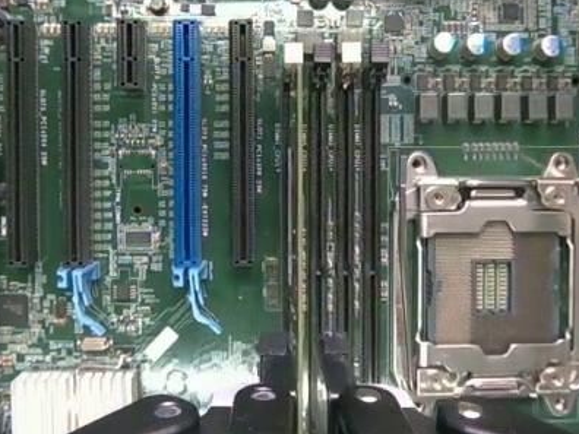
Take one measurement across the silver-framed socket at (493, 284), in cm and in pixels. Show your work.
Real span ≈ 8.2 cm
Endpoints: (491, 176), (497, 393)
Span in pixels = sqrt((497 - 491)^2 + (393 - 176)^2) = 217 px
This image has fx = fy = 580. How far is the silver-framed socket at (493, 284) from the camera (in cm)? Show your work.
Distance = focal length * real span / span in pixels = 580 * 8.2 / 217 = 21.9 cm
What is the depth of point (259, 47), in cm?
21.8
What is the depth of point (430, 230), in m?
0.21
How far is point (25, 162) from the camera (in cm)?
21.3
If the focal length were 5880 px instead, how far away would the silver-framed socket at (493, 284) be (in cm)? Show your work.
Distance = focal length * real span / span in pixels = 5880 * 8.2 / 217 = 222.2 cm
